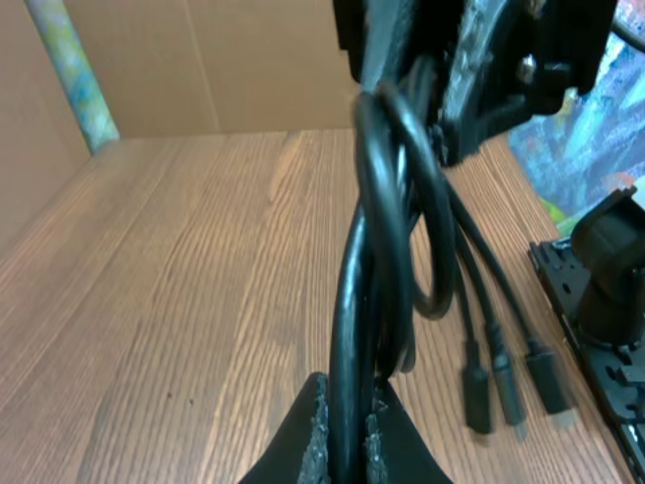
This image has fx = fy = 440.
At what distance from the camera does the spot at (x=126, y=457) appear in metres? Approx. 0.409m.
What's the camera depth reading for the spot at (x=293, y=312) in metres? Approx. 0.526m.
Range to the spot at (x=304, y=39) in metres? Approx. 0.794m.
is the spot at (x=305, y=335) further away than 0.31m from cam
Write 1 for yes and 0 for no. 1
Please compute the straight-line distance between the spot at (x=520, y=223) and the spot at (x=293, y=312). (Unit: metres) Approx. 0.352m.
